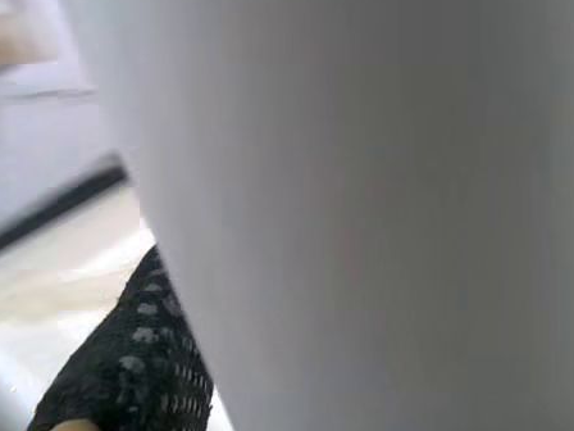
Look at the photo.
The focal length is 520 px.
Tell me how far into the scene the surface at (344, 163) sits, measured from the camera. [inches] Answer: approx. 2 in
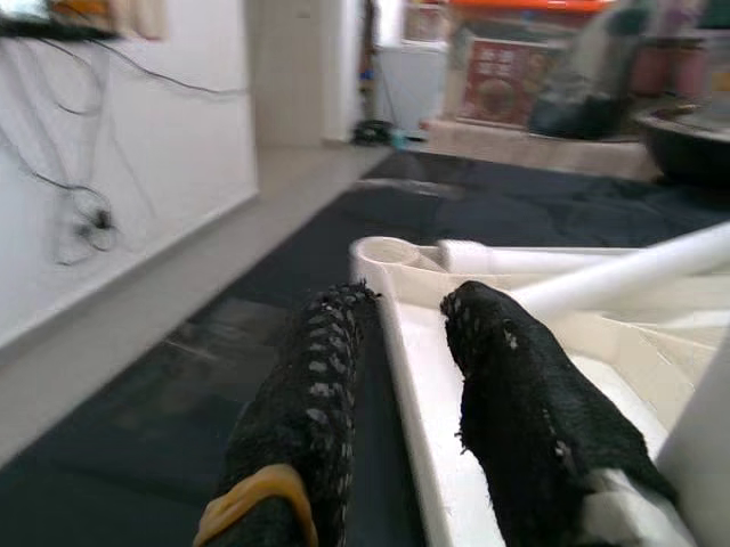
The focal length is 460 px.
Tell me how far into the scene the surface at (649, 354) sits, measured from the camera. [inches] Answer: approx. 11 in
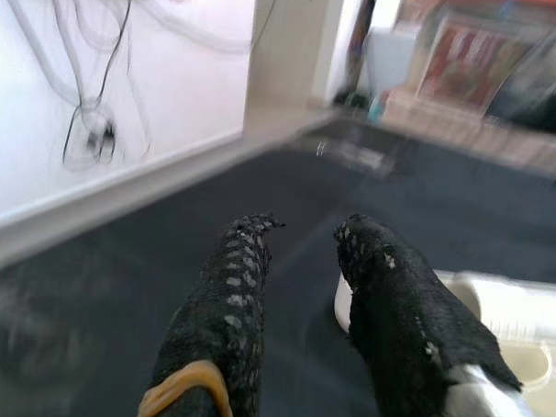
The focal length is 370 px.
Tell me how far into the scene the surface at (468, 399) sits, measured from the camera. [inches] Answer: approx. 2 in
